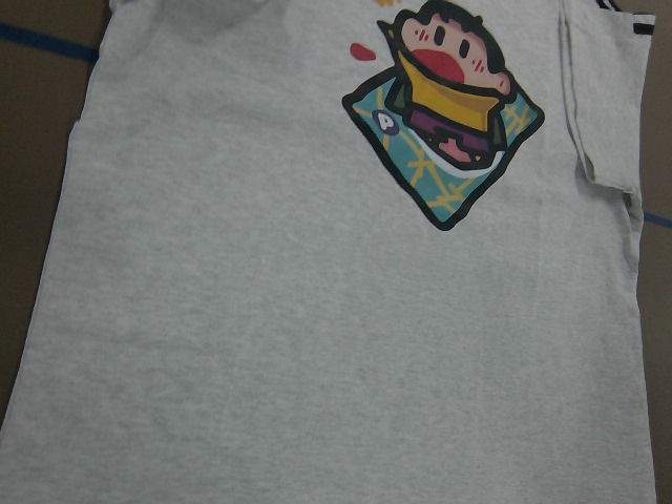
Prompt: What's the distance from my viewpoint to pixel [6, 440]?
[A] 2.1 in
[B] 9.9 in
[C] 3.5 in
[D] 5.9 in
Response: [B]

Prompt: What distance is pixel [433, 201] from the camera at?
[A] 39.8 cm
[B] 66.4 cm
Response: [A]

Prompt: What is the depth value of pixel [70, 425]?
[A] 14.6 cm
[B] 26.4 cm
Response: [B]

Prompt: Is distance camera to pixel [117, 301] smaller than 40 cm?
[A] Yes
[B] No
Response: [A]

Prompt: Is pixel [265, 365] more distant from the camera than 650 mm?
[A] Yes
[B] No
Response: [B]

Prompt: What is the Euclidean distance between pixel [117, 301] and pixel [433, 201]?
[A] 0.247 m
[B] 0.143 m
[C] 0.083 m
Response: [A]

